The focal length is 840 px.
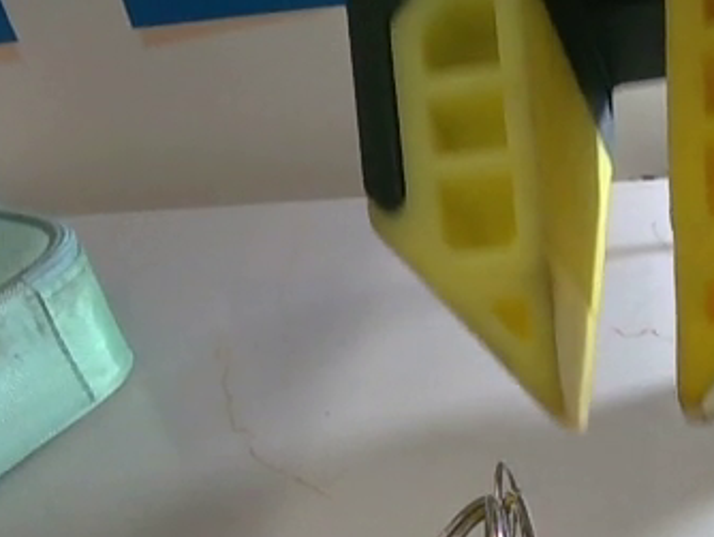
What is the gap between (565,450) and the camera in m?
0.374

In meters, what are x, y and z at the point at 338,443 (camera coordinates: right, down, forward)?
(-0.008, 0.087, 0.417)

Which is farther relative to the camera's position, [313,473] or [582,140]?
[313,473]

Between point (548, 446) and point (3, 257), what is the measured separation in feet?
0.986

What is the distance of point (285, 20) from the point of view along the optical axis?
0.709 metres

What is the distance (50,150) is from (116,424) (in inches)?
17.55

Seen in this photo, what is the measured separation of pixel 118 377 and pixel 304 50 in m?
0.335

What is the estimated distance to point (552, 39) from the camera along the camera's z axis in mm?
122

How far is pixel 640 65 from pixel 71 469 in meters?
0.381

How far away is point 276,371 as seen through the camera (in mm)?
484

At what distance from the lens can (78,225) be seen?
0.734m

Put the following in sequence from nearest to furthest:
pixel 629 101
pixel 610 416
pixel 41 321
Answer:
pixel 610 416 → pixel 41 321 → pixel 629 101

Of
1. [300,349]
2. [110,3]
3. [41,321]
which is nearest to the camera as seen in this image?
[41,321]

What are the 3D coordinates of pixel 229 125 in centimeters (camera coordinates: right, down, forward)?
(-10.8, -12.4, 77.2)

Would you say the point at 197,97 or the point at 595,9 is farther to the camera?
the point at 197,97

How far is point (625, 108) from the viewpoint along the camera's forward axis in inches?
25.78

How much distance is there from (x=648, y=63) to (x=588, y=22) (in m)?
0.015

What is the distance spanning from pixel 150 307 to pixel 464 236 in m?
0.492

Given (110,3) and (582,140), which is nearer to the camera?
(582,140)

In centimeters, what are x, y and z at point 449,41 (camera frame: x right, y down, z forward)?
(1.3, -3.1, 11.8)

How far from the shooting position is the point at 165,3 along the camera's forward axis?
73.3 cm

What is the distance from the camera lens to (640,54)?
0.150 meters

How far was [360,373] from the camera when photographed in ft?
1.523
